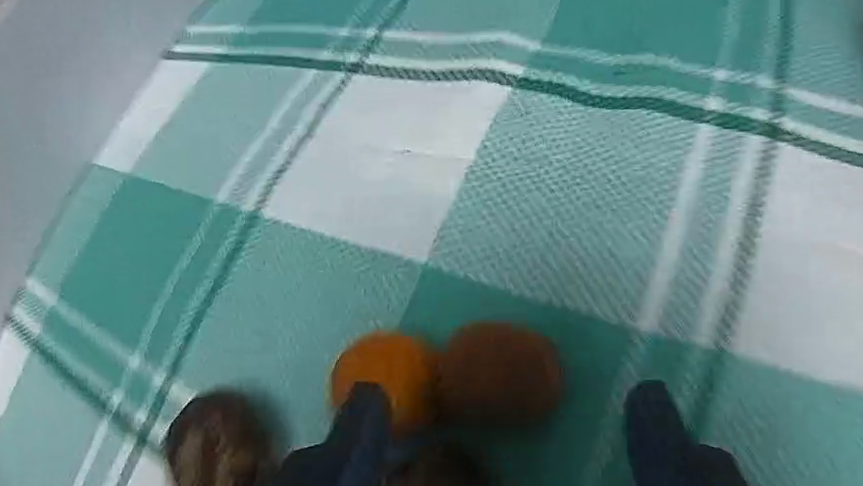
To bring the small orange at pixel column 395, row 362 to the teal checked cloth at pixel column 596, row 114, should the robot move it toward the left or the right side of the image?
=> right
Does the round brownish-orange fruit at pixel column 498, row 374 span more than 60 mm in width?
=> no
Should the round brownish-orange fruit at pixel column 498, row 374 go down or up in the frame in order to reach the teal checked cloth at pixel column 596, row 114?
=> up
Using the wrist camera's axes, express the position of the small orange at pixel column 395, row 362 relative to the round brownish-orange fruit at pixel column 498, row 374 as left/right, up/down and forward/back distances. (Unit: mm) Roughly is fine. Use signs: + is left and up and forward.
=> +27, +1, +11
